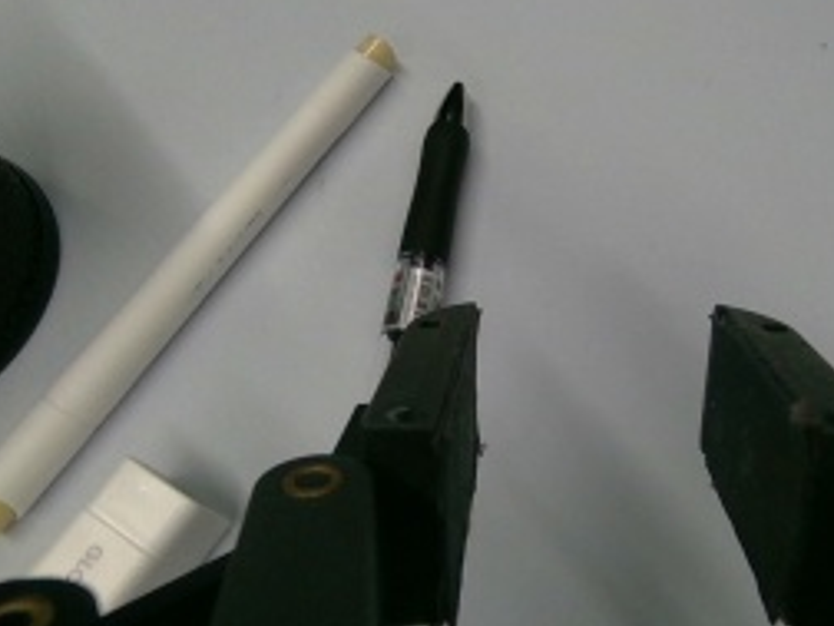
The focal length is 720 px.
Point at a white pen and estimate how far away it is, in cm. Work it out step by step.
Location: (100, 375)
Edges: (156, 270), (196, 304)
Size in the image = √((196 - 156)² + (304 - 270)²) = 52 px
Physical size ≈ 1.2 cm
Distance from the camera = focal length × physical size / size in the image = 720 × 1.2 / 52 = 16.6 cm
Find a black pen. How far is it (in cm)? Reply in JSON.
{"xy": [418, 283], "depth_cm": 16.3}
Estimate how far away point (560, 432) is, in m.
0.157
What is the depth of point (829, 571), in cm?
7.1
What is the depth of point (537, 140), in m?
0.191
